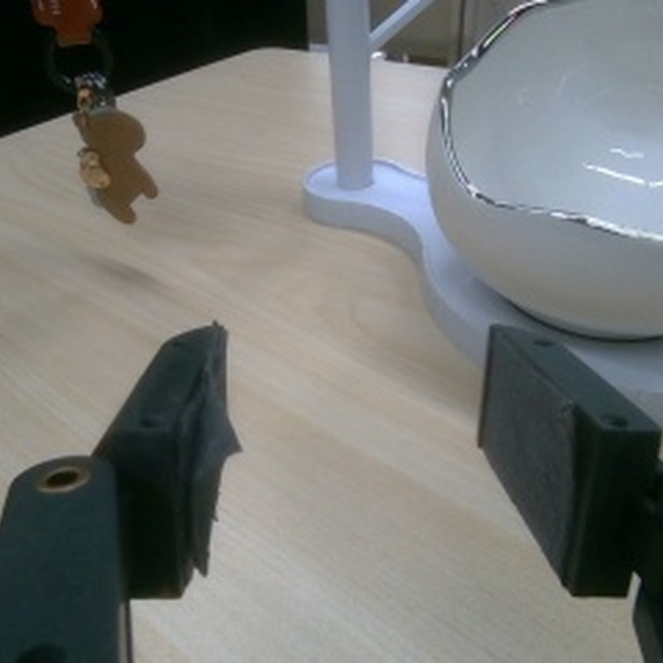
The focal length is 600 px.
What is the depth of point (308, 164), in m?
0.388
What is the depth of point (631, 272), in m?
0.165
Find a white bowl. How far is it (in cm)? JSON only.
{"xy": [656, 158], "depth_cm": 23.3}
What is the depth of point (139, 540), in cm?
7.3
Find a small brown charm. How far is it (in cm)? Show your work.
Pixel: (117, 178)
Edge pixels: (102, 105), (127, 222)
Span in the image = √((127 - 102)² + (222 - 105)²) = 120 px
Physical span ≈ 5.0 cm
Distance = focal length · physical span / span in the image = 600 · 5.0 / 120 = 25.0 cm
